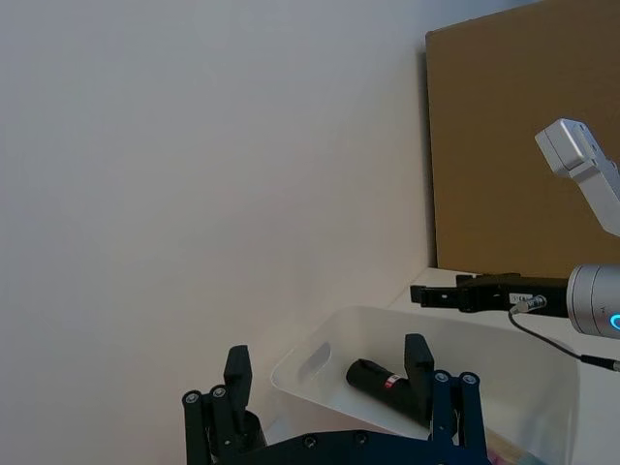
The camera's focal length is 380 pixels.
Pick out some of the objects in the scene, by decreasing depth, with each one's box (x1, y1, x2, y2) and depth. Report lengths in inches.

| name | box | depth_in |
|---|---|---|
| brown cardboard box | [426, 0, 620, 277] | 28.3 |
| black cylinder | [346, 359, 430, 428] | 21.3 |
| white plastic bin | [272, 307, 578, 464] | 18.2 |

